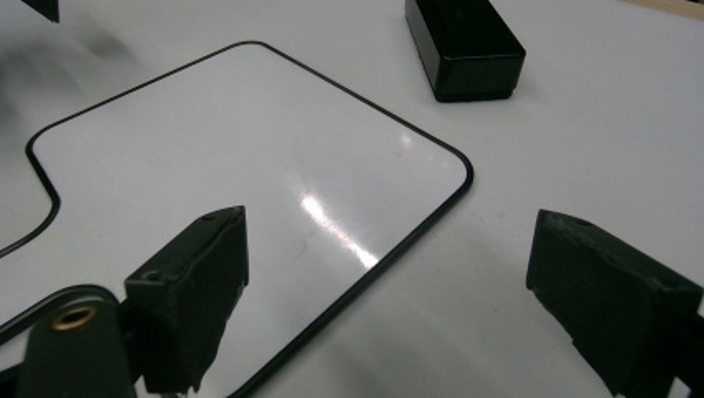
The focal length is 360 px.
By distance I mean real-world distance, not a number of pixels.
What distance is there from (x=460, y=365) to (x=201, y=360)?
8.9cm

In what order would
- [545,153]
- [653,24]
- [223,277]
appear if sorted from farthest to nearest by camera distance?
[653,24], [545,153], [223,277]

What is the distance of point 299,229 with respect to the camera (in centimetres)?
15.9

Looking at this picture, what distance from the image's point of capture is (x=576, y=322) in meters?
0.079

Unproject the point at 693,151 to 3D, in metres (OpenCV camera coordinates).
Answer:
(0.177, -0.024, 0.185)

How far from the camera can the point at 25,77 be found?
0.850 feet

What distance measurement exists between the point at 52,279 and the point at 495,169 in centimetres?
20.5

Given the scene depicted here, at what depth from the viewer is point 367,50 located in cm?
26.1

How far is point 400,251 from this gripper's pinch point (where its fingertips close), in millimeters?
43

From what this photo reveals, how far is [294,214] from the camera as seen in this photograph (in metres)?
0.164

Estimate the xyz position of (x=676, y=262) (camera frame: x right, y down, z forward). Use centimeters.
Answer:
(13.2, 2.6, 14.6)

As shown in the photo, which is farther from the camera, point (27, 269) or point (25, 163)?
point (25, 163)

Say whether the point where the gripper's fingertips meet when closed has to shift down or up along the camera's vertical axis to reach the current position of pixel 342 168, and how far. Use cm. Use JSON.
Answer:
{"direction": "up", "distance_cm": 2.2}

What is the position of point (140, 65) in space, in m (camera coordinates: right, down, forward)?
(-0.154, -0.098, 0.262)

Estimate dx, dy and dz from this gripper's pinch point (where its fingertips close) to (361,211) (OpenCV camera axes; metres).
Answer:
(-0.004, -0.001, 0.051)

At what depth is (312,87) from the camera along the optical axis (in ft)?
0.751

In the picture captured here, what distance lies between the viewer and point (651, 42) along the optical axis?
0.831 feet

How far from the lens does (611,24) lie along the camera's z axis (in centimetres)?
27.2

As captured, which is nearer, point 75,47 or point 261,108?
point 261,108

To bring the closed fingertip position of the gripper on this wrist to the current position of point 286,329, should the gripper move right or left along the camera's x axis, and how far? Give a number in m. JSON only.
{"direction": "left", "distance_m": 0.032}

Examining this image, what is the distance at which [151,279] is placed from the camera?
2.43 inches

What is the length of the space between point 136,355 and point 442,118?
0.186 meters

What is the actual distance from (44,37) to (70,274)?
0.261 meters

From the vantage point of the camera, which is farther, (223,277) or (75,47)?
(75,47)

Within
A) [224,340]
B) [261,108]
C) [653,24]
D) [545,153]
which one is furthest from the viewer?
[653,24]

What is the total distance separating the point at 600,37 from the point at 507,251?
0.213 m

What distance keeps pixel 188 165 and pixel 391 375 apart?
0.143 metres
